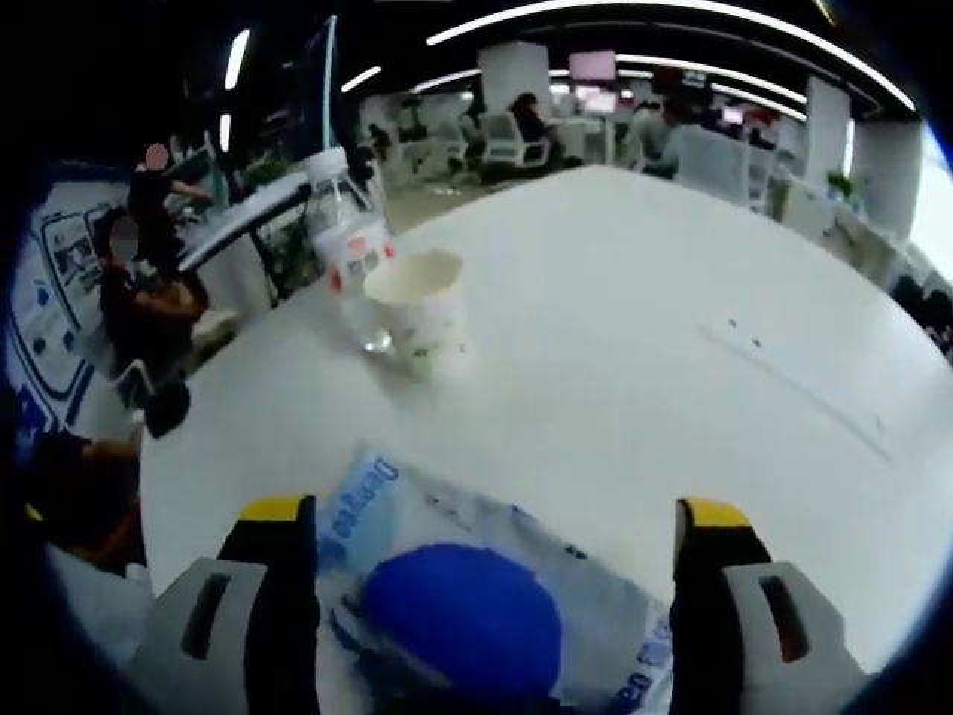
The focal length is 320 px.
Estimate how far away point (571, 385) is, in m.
0.227
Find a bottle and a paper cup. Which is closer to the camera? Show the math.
Bottle: at (349, 231), depth ~ 19.5 cm
Paper cup: at (411, 279), depth ~ 22.2 cm
Depths: 19.5 < 22.2
Answer: bottle
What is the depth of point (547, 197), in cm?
53.6
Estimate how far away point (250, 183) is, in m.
1.667
